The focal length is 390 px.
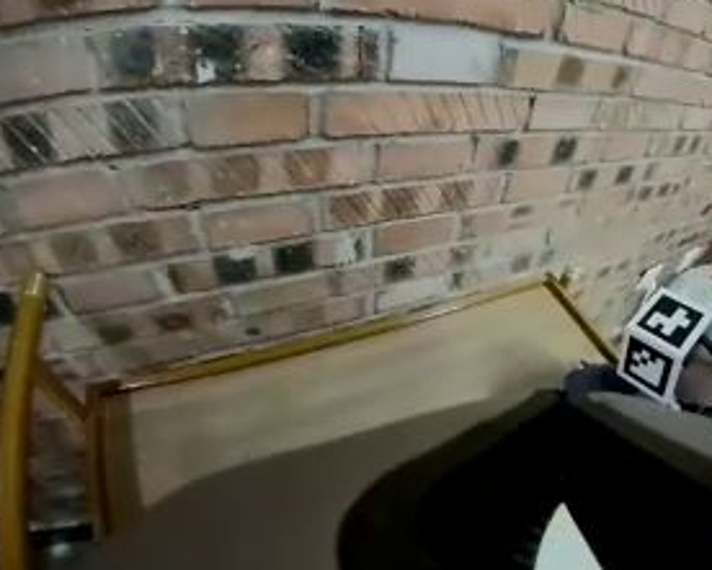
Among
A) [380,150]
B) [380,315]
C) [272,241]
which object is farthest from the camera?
[380,315]

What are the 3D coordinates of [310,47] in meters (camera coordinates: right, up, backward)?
(-0.053, 0.197, -0.319)

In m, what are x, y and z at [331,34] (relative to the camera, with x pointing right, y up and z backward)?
(-0.037, 0.208, -0.313)

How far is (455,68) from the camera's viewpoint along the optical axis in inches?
13.99

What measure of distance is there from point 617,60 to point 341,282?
481 mm

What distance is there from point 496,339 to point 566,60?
0.38 m

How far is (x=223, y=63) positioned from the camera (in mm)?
316

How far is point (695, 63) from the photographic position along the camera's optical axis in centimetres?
38.8

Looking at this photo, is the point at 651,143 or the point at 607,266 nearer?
the point at 651,143

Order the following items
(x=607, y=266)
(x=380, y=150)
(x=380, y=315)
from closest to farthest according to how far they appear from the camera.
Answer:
1. (x=380, y=150)
2. (x=380, y=315)
3. (x=607, y=266)

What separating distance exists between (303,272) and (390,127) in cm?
21.4

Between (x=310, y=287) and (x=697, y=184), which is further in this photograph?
(x=697, y=184)

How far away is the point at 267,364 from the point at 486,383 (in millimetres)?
264

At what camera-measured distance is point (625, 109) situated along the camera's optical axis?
0.44 metres

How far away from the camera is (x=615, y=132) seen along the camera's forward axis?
0.47 m

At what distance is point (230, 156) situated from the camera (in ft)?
1.26

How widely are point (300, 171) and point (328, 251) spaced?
0.12 meters

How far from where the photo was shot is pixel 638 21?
328mm

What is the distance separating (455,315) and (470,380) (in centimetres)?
10.1

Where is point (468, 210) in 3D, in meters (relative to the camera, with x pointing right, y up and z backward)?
(0.147, 0.101, -0.516)

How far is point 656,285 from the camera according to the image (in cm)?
96.8

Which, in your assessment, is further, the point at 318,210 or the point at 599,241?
the point at 599,241

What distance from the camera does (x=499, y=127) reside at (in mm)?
423
